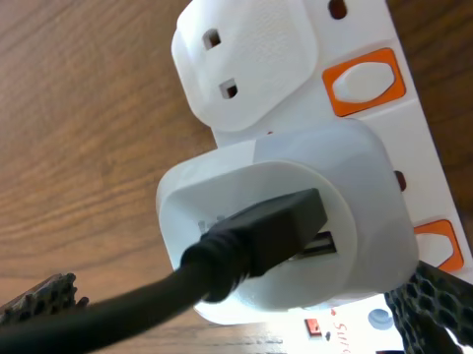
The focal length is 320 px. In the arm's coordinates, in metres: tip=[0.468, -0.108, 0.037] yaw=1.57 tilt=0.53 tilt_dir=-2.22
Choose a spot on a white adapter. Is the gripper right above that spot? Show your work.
White adapter: at (330, 158)
Spot straight below the gripper: (221, 292)
Error right in the picture ≈ 0.030 m
Error up in the picture ≈ 0.041 m
Picture right, in the arm's axes = (cos(yaw), sin(yaw)) = (cos(1.57), sin(1.57)) = (0.001, 1.000)
Picture up, in the arm's axes = (-sin(yaw), cos(yaw)) = (-1.000, 0.001)
Move = error right · picture right + error up · picture up = 0.030 · (0.001, 1.000) + 0.041 · (-1.000, 0.001) = (-0.041, 0.030) m
Goal = tip + move = (0.468, -0.108) + (-0.041, 0.030) = (0.427, -0.078) m
Length of the move = √((-0.041)² + 0.030²) = 0.051 m
Lined up (within 0.02 m)? 0.051 ≥ 0.02, so no
